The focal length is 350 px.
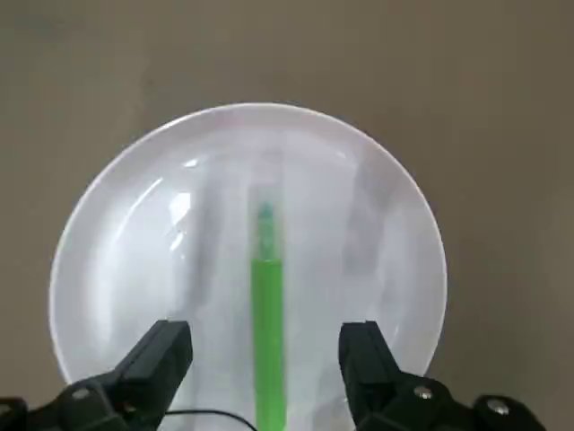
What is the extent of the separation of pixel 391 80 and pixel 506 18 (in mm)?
72

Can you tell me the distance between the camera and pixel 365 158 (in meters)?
0.166

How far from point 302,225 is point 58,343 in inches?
4.72

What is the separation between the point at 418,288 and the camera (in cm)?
18.0

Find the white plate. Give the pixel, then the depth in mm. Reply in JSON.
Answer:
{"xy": [108, 243], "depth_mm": 155}

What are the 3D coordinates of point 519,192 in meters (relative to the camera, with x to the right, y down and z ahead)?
(0.131, -0.015, 0.196)

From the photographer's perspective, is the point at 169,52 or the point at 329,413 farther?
the point at 329,413

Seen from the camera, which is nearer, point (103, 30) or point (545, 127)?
point (103, 30)

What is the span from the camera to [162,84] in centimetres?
16.1

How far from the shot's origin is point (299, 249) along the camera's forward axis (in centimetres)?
17.5

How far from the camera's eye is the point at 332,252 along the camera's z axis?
17.7cm

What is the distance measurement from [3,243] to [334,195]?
0.157 meters

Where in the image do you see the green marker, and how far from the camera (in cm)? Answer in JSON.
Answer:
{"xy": [267, 304], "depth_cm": 17.4}

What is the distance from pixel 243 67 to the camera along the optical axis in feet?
0.542

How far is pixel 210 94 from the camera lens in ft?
0.540

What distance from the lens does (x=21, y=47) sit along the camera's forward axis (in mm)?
150

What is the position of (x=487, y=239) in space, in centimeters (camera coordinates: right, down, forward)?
(11.3, 1.1, 19.6)

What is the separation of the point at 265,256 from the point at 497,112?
0.486 ft

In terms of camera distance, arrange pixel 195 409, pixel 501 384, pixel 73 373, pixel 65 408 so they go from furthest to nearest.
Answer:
pixel 501 384
pixel 195 409
pixel 73 373
pixel 65 408
